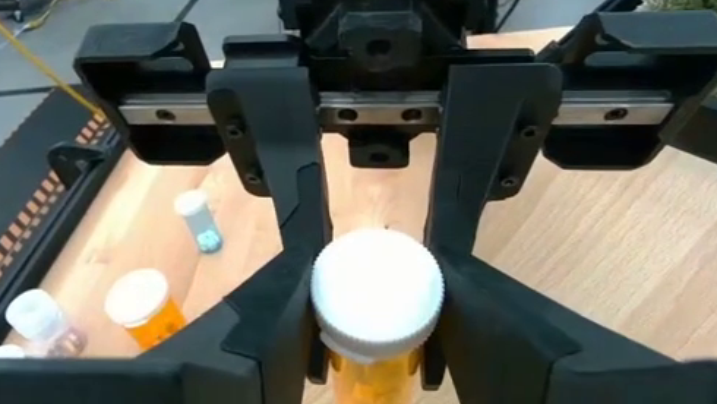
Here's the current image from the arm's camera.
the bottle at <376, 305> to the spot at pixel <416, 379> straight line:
2.9 cm
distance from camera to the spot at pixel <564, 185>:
25.8 cm
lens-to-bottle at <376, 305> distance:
9.0 cm
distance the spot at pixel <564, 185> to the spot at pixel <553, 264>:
5.5 cm
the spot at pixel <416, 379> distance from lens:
10.8 cm
